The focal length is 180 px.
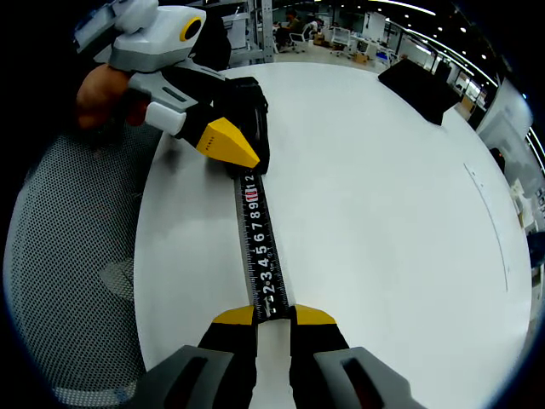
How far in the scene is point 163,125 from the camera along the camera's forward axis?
0.103 m

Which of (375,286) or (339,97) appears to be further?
(339,97)

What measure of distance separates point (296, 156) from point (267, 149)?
0.146 feet

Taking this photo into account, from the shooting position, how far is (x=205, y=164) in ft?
0.624

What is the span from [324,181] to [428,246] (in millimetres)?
139

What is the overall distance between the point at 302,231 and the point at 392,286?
0.326ft

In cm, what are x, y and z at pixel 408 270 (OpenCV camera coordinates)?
(12.8, 5.1, 13.2)

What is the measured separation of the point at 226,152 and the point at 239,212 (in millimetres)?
52

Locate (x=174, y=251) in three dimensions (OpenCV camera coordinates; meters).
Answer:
(-0.092, 0.032, 0.147)

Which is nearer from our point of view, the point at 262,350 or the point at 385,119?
the point at 262,350

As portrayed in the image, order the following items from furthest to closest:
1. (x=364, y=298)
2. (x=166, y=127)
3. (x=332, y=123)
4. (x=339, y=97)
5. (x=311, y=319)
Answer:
(x=339, y=97) > (x=332, y=123) > (x=364, y=298) > (x=166, y=127) > (x=311, y=319)

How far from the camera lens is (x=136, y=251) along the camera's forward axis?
0.146m

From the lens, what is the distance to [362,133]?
8.31 inches

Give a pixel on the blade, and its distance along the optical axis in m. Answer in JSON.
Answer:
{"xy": [257, 221], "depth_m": 0.138}

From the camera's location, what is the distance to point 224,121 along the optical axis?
4.74 inches

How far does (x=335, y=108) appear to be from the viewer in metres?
0.237

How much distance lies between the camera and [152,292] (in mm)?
129

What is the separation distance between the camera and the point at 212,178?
0.593 feet
